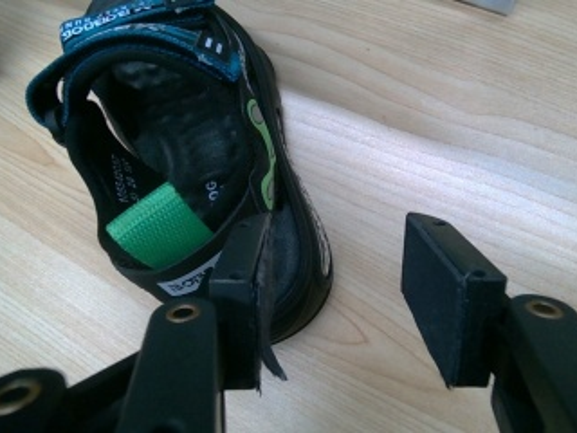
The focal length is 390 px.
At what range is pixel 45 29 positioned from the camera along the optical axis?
254mm

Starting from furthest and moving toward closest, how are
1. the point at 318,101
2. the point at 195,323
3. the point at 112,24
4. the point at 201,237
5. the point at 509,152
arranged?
the point at 318,101 → the point at 509,152 → the point at 112,24 → the point at 201,237 → the point at 195,323

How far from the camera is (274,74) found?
0.215 meters

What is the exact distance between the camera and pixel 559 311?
0.066m

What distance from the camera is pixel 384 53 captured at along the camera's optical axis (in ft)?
0.681

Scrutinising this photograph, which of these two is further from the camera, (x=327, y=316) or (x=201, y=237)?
(x=327, y=316)

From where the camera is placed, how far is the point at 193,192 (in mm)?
176

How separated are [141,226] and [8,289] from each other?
6.40 inches

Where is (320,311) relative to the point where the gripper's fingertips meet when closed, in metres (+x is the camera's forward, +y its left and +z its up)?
(0.067, -0.001, -0.037)

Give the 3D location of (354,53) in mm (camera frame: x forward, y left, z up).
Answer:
(211, -36, 89)

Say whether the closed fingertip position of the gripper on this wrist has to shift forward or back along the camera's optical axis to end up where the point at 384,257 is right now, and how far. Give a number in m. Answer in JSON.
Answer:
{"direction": "forward", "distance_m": 0.068}

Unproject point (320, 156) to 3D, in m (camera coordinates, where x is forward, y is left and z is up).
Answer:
(0.199, -0.016, 0.031)

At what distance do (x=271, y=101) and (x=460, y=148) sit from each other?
3.72 inches

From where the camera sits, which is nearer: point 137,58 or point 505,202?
point 137,58

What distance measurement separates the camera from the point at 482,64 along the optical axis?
19.6 centimetres

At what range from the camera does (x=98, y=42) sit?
0.123 m

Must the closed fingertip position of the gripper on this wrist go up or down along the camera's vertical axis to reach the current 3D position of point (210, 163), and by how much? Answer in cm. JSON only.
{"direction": "up", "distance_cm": 3.1}

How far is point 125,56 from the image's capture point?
12.5 cm

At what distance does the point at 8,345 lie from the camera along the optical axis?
202mm

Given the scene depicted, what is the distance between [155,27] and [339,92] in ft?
0.342

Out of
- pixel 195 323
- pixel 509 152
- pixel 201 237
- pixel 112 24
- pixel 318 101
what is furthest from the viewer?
pixel 318 101

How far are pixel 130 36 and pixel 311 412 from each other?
0.521ft

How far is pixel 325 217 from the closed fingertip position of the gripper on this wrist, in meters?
0.078

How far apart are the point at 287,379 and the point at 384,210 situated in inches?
3.50

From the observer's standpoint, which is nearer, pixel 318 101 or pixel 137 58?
pixel 137 58

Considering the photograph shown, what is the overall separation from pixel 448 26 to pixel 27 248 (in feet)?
0.834

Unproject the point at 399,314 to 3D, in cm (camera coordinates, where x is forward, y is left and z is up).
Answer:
(17.2, -4.9, -4.4)
